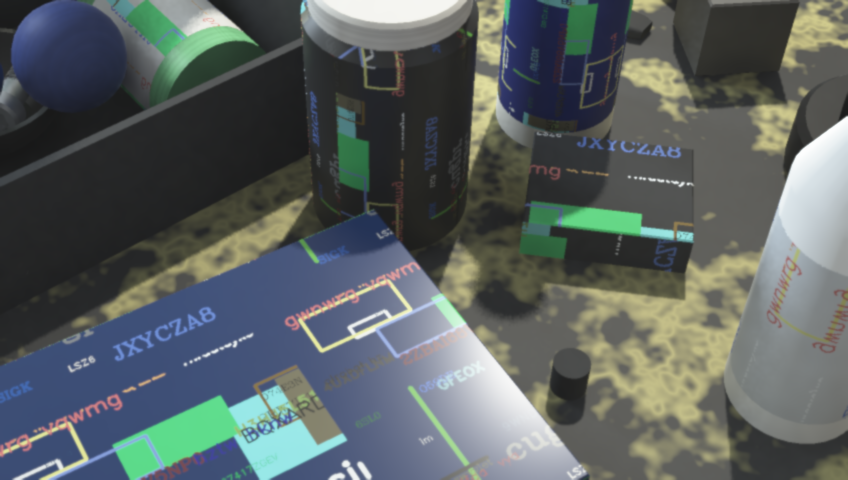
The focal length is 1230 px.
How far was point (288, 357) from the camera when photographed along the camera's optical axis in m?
0.492

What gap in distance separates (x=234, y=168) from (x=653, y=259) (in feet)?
0.718

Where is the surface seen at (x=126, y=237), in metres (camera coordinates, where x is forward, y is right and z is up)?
(0.614, -0.149, 0.001)

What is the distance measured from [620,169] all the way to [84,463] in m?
0.310

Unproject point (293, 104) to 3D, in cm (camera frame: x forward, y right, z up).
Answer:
(63.6, -6.8, 7.0)

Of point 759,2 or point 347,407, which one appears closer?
point 347,407

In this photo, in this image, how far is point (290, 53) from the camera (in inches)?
24.09

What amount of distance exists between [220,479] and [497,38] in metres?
0.376

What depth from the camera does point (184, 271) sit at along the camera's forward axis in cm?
61.0

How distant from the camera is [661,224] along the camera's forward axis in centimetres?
60.4

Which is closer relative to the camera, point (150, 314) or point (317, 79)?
point (150, 314)

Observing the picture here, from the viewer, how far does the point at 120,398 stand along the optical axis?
47.7cm

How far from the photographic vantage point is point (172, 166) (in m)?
0.605

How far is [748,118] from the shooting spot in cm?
69.7

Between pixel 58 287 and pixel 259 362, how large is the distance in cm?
16.1

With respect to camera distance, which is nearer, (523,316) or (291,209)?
(523,316)

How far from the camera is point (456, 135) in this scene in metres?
0.575
